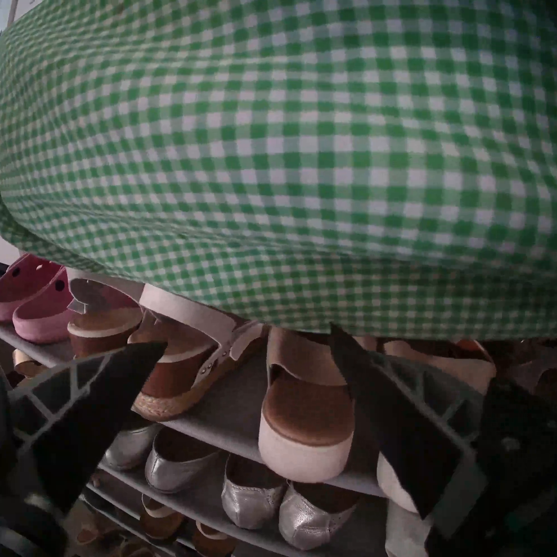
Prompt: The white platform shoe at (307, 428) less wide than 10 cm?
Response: Yep.

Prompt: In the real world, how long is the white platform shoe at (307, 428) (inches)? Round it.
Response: Estimated 4 in.

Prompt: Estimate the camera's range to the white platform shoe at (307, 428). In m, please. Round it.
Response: 0.16 m or so.

